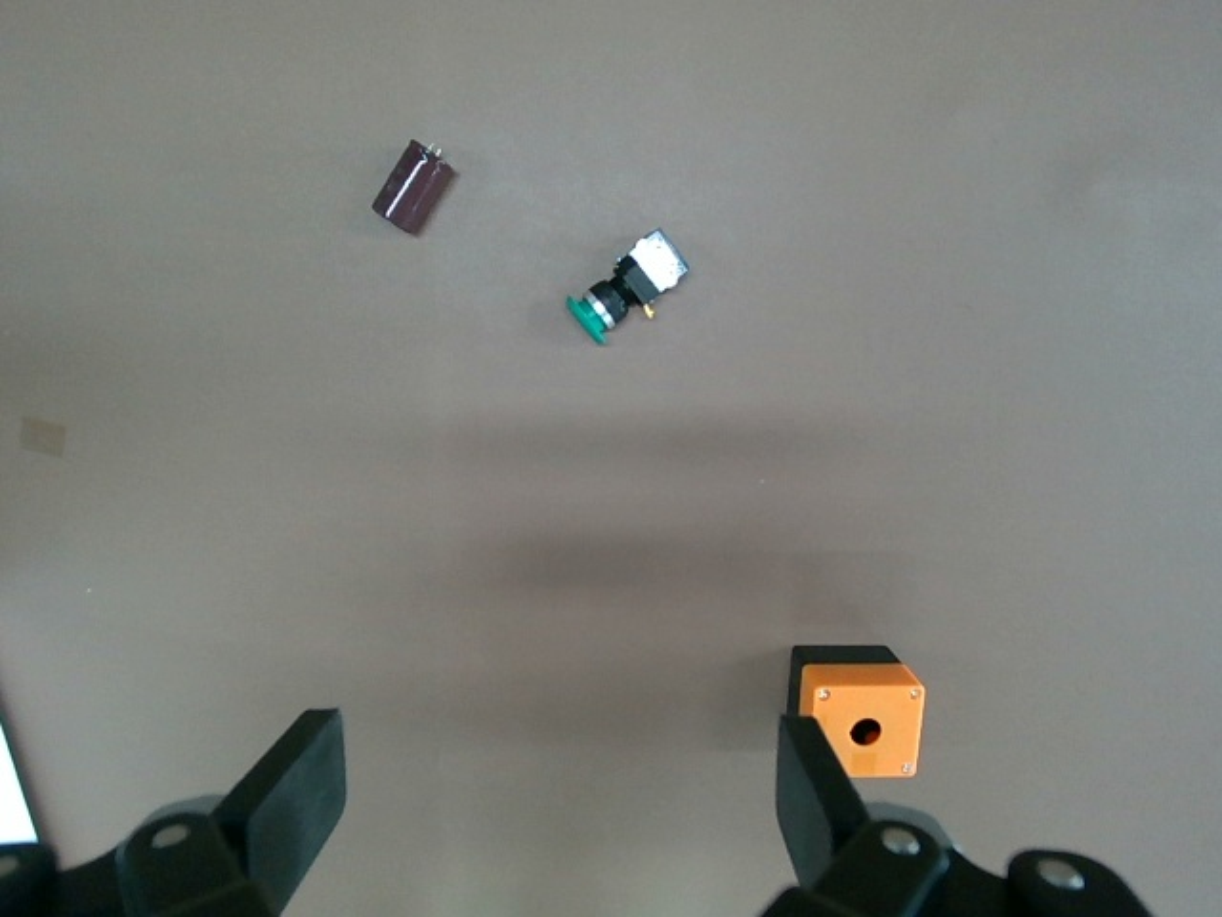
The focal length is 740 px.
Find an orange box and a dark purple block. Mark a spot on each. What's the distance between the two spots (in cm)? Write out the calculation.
Orange box: pixel (862, 711), depth ≈ 50.9 cm
Dark purple block: pixel (415, 186), depth ≈ 46.6 cm
Offset across the image ≈ 45.7 cm
Depth offset = 50.9 - 46.6 = 4.3 cm
Straight-line distance = √(offset across the image² + depth offset²) = √(45.7² + 4.3²) = 45.9 cm
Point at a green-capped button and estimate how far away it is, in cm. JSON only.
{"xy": [623, 298], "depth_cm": 48.7}
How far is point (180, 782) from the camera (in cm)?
57.6
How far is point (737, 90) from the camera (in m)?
0.478
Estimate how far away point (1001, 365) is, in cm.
52.1
